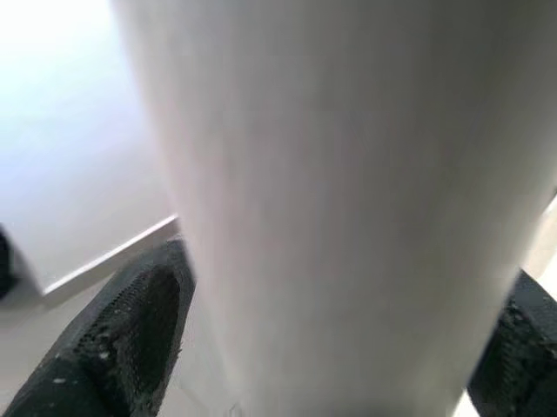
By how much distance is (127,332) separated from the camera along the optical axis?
6.0 centimetres

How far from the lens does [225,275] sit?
0.058 meters

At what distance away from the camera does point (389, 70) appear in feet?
0.133

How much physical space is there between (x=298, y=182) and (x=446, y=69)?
2.2 centimetres

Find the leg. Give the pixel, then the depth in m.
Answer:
(332, 217), 0.045 m

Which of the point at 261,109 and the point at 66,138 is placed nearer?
the point at 261,109

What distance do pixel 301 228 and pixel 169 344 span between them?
45 millimetres

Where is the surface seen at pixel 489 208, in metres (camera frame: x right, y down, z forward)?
(0.029, 0.000, 0.049)

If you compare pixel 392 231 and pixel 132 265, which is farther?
pixel 132 265

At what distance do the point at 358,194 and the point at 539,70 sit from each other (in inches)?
1.08

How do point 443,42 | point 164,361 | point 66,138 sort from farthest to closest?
1. point 66,138
2. point 164,361
3. point 443,42

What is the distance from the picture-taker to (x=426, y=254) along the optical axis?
0.047 m

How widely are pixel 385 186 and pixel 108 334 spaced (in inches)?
1.95

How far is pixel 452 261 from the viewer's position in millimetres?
49

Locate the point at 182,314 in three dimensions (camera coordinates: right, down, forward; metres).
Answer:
(-0.022, 0.024, 0.078)

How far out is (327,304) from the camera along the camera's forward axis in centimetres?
5.0

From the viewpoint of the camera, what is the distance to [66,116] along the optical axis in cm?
85.7

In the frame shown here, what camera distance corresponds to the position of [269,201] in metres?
0.047
